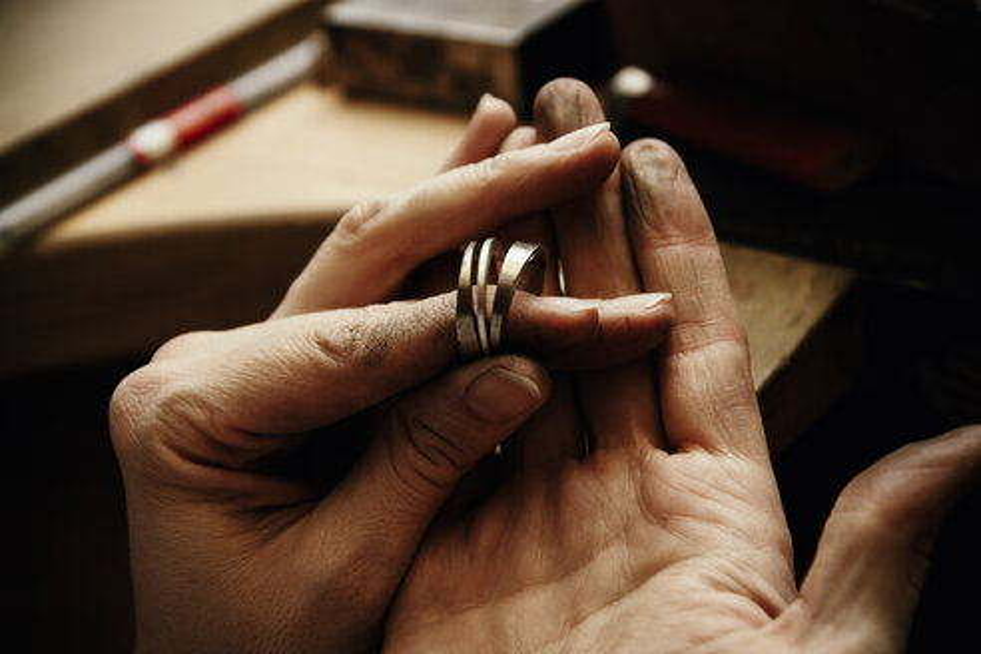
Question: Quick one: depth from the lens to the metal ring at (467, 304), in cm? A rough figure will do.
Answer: 23 cm

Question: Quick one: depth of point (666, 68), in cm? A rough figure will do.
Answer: 34 cm

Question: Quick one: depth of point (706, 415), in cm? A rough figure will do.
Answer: 24 cm

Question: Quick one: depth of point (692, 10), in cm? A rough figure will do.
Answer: 32 cm

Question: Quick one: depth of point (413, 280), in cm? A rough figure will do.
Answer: 29 cm

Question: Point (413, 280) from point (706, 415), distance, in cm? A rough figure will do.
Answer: 8 cm

